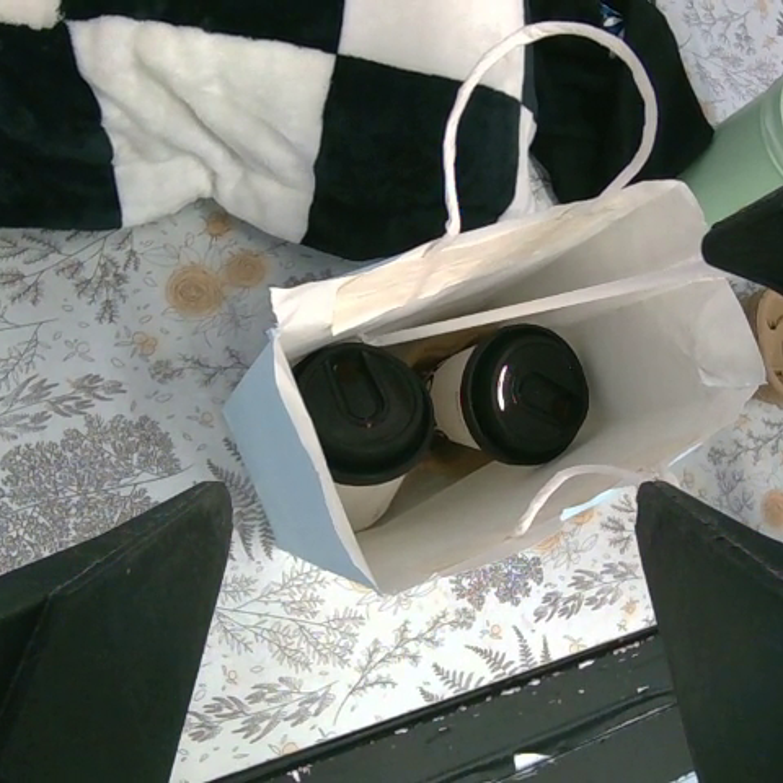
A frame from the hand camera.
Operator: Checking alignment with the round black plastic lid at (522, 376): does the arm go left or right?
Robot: From the hand's current position, the round black plastic lid at (522, 376) is to the right.
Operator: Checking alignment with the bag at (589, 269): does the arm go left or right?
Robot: From the hand's current position, the bag at (589, 269) is to the right.
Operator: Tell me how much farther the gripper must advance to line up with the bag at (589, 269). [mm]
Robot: To be level with the bag at (589, 269), the gripper must still advance 241 millimeters.
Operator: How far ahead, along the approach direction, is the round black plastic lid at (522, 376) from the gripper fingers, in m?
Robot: The forward distance from the fingertips along the approach axis to the round black plastic lid at (522, 376) is 0.21 meters.
